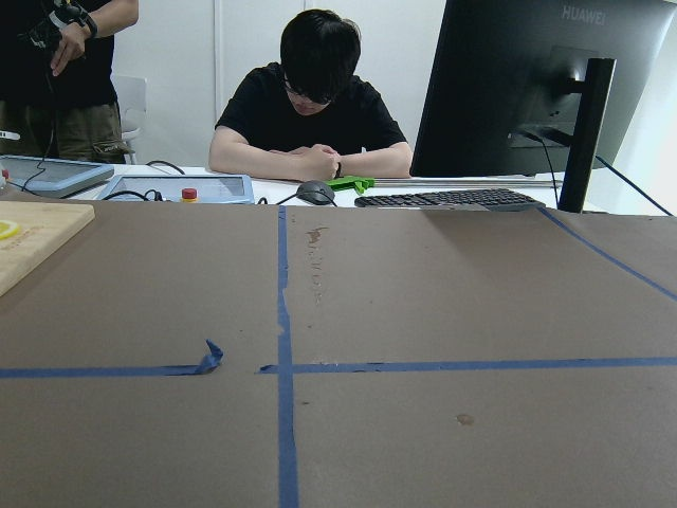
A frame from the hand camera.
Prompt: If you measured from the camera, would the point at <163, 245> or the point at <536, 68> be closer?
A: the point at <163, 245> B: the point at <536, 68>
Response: A: the point at <163, 245>

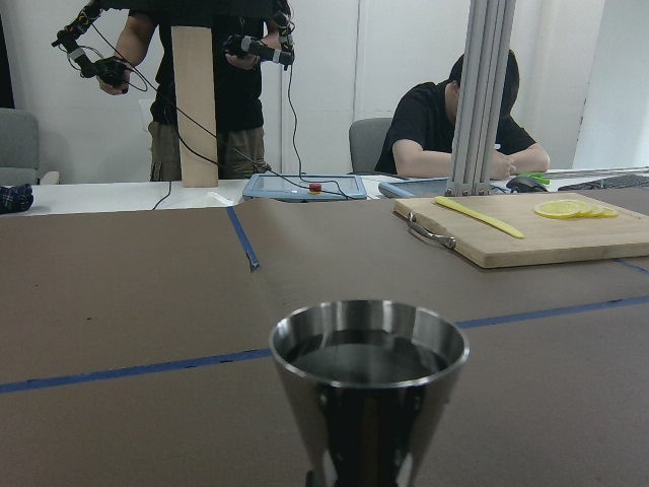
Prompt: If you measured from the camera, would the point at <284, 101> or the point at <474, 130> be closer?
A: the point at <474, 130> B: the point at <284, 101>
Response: A: the point at <474, 130>

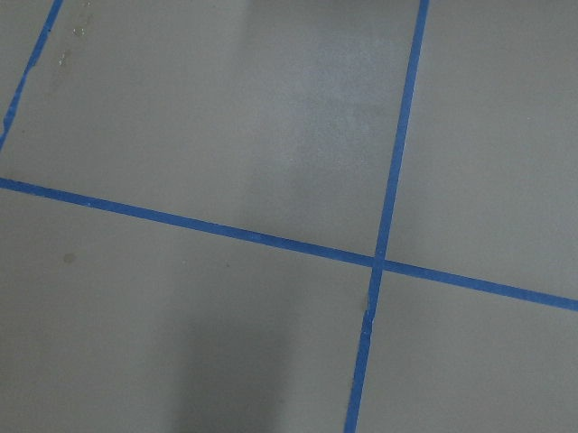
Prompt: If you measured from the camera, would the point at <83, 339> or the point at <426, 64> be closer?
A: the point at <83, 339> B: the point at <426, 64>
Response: A: the point at <83, 339>

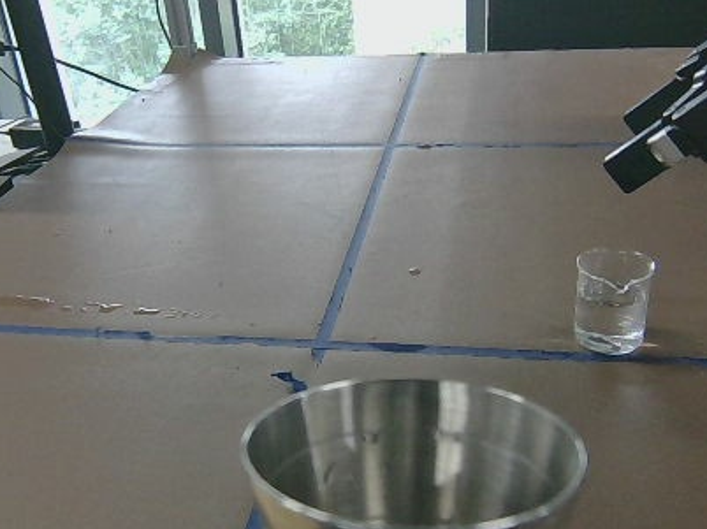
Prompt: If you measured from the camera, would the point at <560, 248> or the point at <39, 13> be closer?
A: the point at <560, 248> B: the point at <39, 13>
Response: A: the point at <560, 248>

